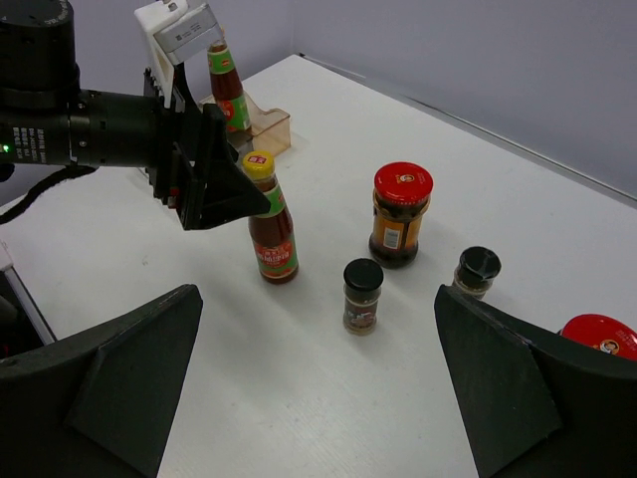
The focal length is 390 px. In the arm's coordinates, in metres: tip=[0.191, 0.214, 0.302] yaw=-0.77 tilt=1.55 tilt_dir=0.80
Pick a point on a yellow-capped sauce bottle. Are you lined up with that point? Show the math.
Yellow-capped sauce bottle: at (273, 228)
Going straight down, the gripper lands at: (333, 456)
Offset right in the image ≈ -0.059 m
Offset up in the image ≈ 0.206 m
Image right, in the arm's axes = (cos(yaw), sin(yaw)) = (cos(-0.77), sin(-0.77)) = (0.718, -0.696)
Image up, in the arm's axes = (-sin(yaw), cos(yaw)) = (0.696, 0.718)
Move = offset right × image right + offset up × image up = -0.059 × (0.718, -0.696) + 0.206 × (0.696, 0.718) = (0.101, 0.189) m
New position = tip + move = (0.191, 0.214) + (0.101, 0.189) = (0.292, 0.403) m
Distance to move = √(0.101² + 0.189²) = 0.214 m
Lined up (within 0.02 m)? 0.214 ≥ 0.02, so no
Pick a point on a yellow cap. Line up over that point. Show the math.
Yellow cap: at (257, 161)
Going straight down, the gripper lands at: (333, 456)
Offset right in the image ≈ -0.065 m
Offset up in the image ≈ 0.224 m
Image right, in the arm's axes = (cos(yaw), sin(yaw)) = (cos(-0.77), sin(-0.77)) = (0.718, -0.696)
Image up, in the arm's axes = (-sin(yaw), cos(yaw)) = (0.696, 0.718)
Move = offset right × image right + offset up × image up = -0.065 × (0.718, -0.696) + 0.224 × (0.696, 0.718) = (0.109, 0.206) m
New position = tip + move = (0.191, 0.214) + (0.109, 0.206) = (0.300, 0.420) m
Distance to move = √(0.109² + 0.206²) = 0.233 m
Lined up to begin with (within 0.02 m)? 0.233 ≥ 0.02, so no
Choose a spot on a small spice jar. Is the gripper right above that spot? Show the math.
Small spice jar: at (363, 274)
Going straight down, the gripper lands at: (333, 456)
Offset right in the image ≈ 0.036 m
Offset up in the image ≈ 0.147 m
Image right, in the arm's axes = (cos(yaw), sin(yaw)) = (cos(-0.77), sin(-0.77)) = (0.718, -0.696)
Image up, in the arm's axes = (-sin(yaw), cos(yaw)) = (0.696, 0.718)
Move = offset right × image right + offset up × image up = 0.036 × (0.718, -0.696) + 0.147 × (0.696, 0.718) = (0.128, 0.080) m
New position = tip + move = (0.191, 0.214) + (0.128, 0.080) = (0.319, 0.294) m
Distance to move = √(0.128² + 0.080²) = 0.151 m
Lined up (within 0.02 m)? 0.151 ≥ 0.02, so no
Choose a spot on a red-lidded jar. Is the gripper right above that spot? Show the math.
Red-lidded jar: at (595, 331)
Going straight down, the gripper lands at: (333, 456)
Offset right in the image ≈ 0.216 m
Offset up in the image ≈ 0.063 m
Image right, in the arm's axes = (cos(yaw), sin(yaw)) = (cos(-0.77), sin(-0.77)) = (0.718, -0.696)
Image up, in the arm's axes = (-sin(yaw), cos(yaw)) = (0.696, 0.718)
Move = offset right × image right + offset up × image up = 0.216 × (0.718, -0.696) + 0.063 × (0.696, 0.718) = (0.199, -0.105) m
New position = tip + move = (0.191, 0.214) + (0.199, -0.105) = (0.390, 0.109) m
Distance to move = √(0.199² + (-0.105)²) = 0.225 m
Lined up (within 0.02 m)? 0.225 ≥ 0.02, so no
